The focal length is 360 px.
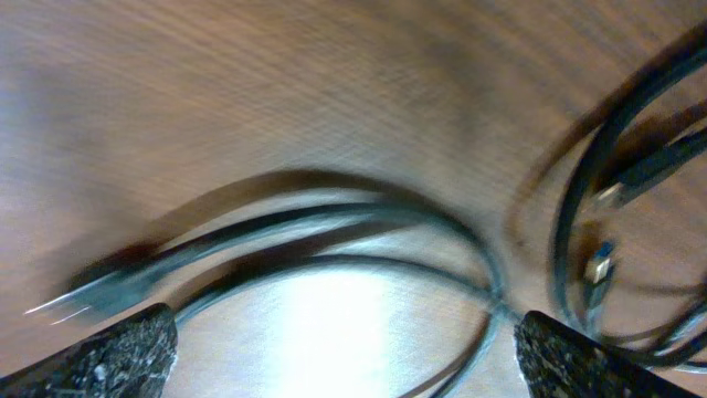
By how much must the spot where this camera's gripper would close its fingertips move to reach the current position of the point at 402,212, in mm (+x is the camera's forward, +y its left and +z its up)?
(13, -15, 30)

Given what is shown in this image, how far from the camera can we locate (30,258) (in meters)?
0.092

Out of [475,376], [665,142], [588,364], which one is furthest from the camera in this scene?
[475,376]

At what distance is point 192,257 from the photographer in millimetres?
100

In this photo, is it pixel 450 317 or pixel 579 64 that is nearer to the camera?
pixel 579 64

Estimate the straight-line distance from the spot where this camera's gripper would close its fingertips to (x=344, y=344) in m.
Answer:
0.050

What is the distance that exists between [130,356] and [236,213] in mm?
40

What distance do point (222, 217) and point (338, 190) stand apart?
0.107ft

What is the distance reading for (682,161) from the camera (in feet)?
0.375

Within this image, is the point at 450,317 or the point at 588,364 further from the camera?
the point at 450,317

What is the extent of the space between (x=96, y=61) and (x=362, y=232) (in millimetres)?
78

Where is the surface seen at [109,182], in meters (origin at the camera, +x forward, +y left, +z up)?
(0.086, 0.059, 0.004)

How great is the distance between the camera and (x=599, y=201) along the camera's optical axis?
126 millimetres

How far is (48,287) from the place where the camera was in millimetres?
98

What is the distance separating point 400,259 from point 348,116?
0.177ft

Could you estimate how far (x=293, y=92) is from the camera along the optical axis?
8.4 centimetres

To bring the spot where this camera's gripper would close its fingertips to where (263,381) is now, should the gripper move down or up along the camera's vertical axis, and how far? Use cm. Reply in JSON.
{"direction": "down", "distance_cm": 3.8}

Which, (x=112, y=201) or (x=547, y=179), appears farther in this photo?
(x=547, y=179)

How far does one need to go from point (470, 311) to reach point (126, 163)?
130 millimetres

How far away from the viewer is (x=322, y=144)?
93 millimetres

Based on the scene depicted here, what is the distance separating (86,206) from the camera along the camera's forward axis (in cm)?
8.8

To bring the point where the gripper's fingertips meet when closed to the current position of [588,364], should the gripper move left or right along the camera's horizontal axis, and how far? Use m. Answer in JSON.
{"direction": "right", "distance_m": 0.047}

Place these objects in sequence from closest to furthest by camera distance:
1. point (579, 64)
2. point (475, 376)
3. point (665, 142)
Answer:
point (579, 64) < point (665, 142) < point (475, 376)

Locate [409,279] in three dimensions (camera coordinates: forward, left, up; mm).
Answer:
(127, -19, -28)

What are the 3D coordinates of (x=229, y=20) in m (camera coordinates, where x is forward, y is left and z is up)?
(0.074, 0.026, 0.037)

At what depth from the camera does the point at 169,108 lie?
3.16 inches

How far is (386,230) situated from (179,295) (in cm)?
6.6
